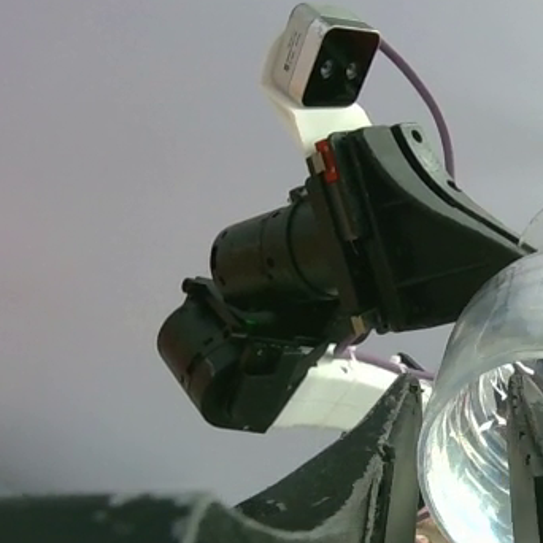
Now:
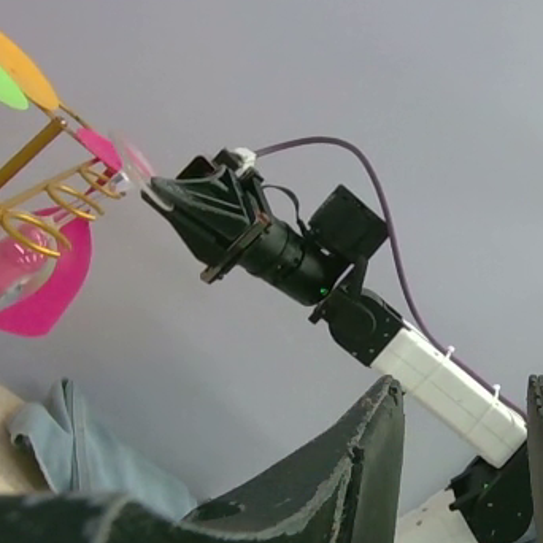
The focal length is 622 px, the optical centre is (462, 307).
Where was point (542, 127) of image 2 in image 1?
[429, 72]
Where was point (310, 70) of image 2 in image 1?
[147, 50]
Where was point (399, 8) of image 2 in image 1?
out of view
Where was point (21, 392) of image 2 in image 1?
out of view
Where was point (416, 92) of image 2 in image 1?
hidden
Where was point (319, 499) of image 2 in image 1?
on the gripper
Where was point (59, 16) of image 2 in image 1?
out of view
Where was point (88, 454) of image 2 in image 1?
out of view
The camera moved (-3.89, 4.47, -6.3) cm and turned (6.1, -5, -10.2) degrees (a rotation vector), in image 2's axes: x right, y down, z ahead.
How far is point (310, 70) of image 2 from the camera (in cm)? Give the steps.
Match in image 1: (147, 50)
Lens distortion: small
Corrected for the turn = (147, 50) rotated by (-6.1, 5, 10.2) degrees = (263, 89)
Disparity in x = 263 − 310 = -47 px
Pixels from centre = 263 − 462 = -199 px
Depth = (focal length × move right − pixels from centre × move ahead) ÷ disparity = (622 × (-3.89) − (-199) × (-6.3)) ÷ (-47) = (-2419.58 − 1253.7) ÷ (-47) = -3673.28 ÷ (-47) = 78.2 cm
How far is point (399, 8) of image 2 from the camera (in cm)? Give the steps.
Match in image 1: out of view, so can't triangulate
Estimated depth ≈ 77.1 cm
